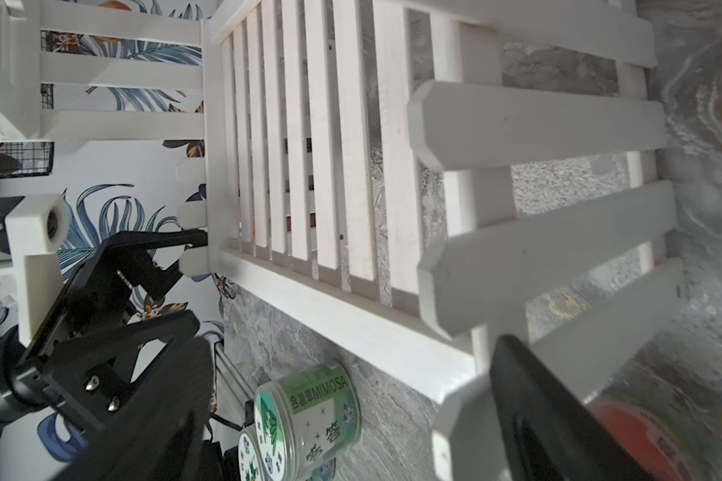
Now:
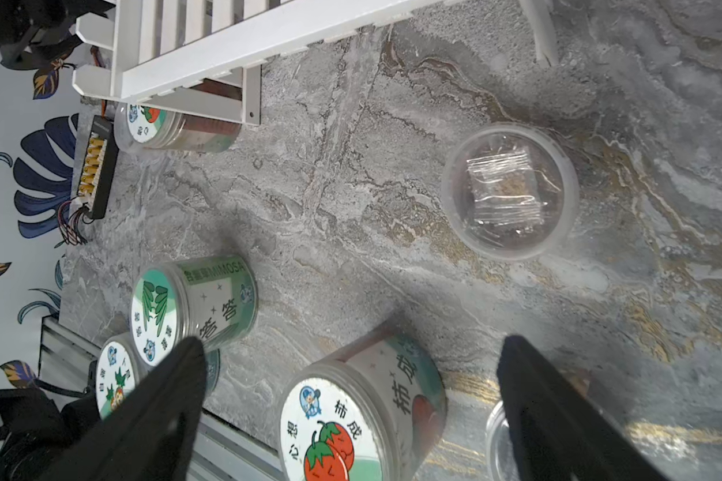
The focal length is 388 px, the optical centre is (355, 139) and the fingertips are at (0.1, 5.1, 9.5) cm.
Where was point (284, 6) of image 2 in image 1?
[318, 293]
